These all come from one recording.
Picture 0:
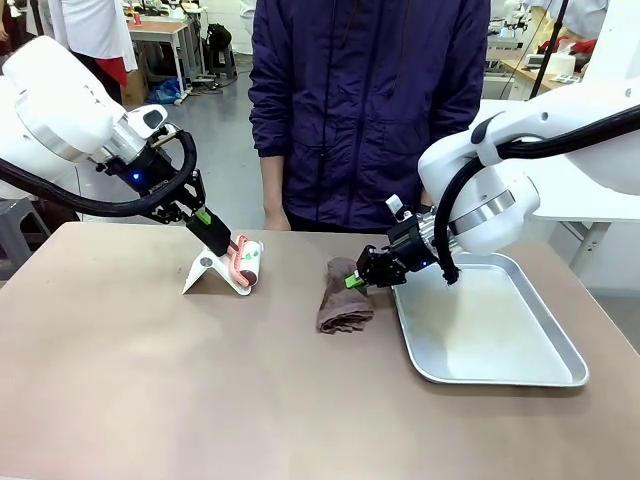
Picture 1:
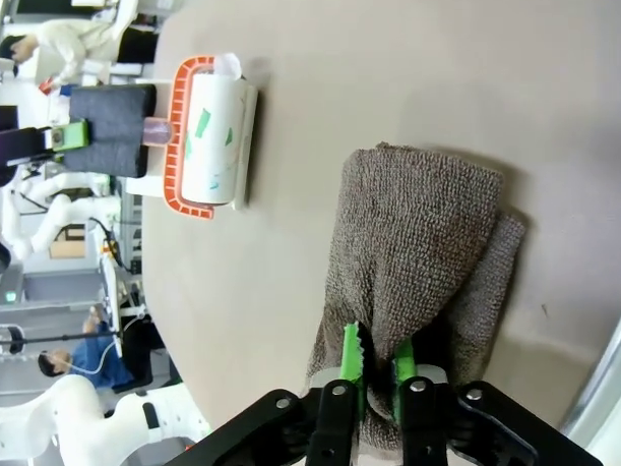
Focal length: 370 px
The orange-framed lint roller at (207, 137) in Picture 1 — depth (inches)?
10.7
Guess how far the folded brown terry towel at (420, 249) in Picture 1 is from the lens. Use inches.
4.8
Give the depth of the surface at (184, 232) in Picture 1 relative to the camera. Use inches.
18.3
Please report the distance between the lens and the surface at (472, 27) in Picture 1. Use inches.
5.5
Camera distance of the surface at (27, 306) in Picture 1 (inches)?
150.9
